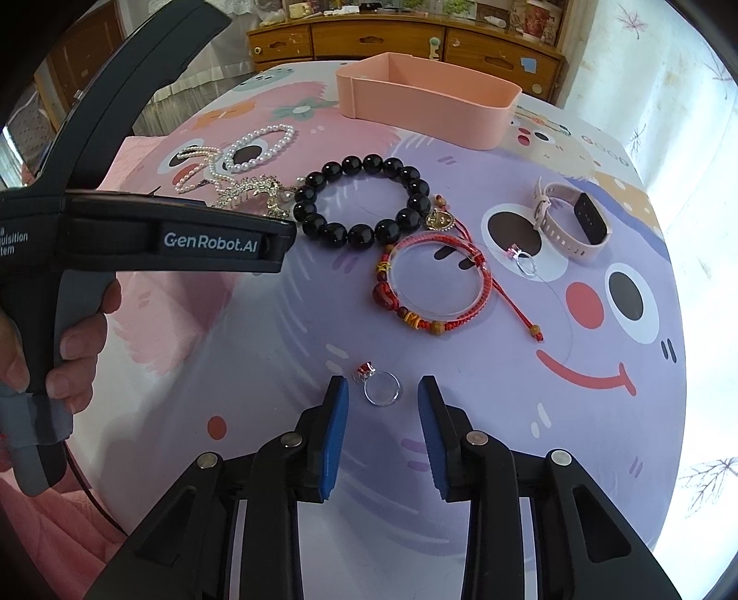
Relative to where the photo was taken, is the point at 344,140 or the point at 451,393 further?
the point at 344,140

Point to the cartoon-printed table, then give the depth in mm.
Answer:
(600, 439), 115 mm

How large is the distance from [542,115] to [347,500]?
18.26 inches

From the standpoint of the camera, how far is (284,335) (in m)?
0.143

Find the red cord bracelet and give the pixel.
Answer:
(431,286)

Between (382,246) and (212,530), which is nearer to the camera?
(212,530)

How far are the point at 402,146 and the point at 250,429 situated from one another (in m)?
0.238

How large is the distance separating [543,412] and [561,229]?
0.377 feet

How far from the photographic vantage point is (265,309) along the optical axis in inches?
5.89

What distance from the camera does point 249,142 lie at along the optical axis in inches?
9.08

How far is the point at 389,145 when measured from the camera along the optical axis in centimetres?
21.5

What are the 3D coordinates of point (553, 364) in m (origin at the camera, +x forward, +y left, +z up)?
(0.135, -0.094, -0.027)

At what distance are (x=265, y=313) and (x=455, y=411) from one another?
0.112 m

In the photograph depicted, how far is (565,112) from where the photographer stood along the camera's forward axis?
0.295 metres

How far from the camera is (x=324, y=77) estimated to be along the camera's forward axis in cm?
31.5

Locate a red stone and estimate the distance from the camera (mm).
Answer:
(379,387), 132 mm

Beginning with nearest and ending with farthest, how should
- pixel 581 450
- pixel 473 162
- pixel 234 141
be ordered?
1. pixel 581 450
2. pixel 473 162
3. pixel 234 141

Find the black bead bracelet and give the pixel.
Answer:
(360, 201)

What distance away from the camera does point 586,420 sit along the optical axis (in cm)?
12.1

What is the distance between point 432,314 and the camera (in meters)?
0.147

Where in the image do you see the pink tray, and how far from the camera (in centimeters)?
(415, 109), 20.2 centimeters

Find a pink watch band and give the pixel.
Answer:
(572, 222)

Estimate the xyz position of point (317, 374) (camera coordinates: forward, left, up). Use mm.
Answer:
(135, 31, -28)
